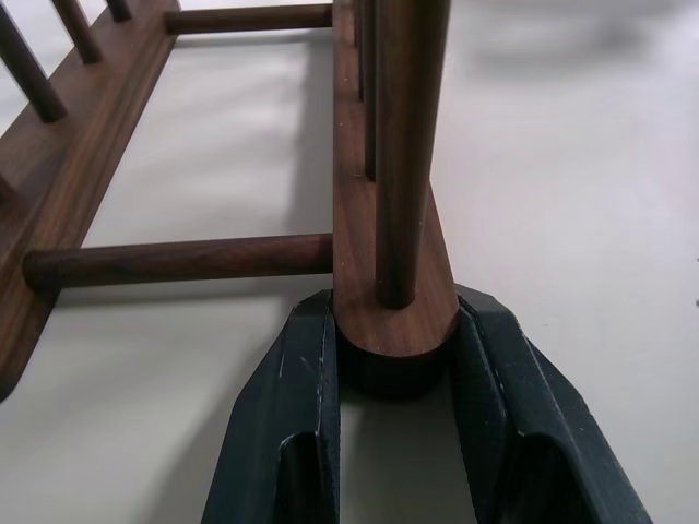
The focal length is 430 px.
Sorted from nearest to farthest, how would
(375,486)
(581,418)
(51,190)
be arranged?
(581,418)
(375,486)
(51,190)

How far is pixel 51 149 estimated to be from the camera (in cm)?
13.2

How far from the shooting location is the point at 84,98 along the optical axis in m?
0.152

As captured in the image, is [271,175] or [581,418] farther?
[271,175]

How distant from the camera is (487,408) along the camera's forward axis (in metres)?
0.066

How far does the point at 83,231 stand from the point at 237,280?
0.057 meters

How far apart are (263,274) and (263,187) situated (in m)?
0.062

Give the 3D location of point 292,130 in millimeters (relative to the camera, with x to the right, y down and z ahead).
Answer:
(-24, -56, 180)

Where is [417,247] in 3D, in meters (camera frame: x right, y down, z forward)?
(0.012, -0.003, 0.075)

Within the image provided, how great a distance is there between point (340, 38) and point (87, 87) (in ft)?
0.315

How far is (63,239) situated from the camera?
0.123 meters

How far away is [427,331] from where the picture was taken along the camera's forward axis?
0.080 metres

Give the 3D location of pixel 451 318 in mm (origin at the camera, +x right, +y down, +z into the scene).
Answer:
(19, 10, 82)

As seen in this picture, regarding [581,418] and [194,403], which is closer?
[581,418]

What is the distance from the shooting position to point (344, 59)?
0.154 meters

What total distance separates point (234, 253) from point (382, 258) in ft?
0.143

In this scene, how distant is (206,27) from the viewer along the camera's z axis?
226mm

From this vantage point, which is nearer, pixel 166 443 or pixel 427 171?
pixel 427 171

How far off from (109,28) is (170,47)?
0.129 ft

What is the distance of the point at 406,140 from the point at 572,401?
4.6 centimetres

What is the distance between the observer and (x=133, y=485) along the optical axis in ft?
0.304

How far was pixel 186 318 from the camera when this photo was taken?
0.119 meters

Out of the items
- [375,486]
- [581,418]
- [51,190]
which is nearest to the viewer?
[581,418]
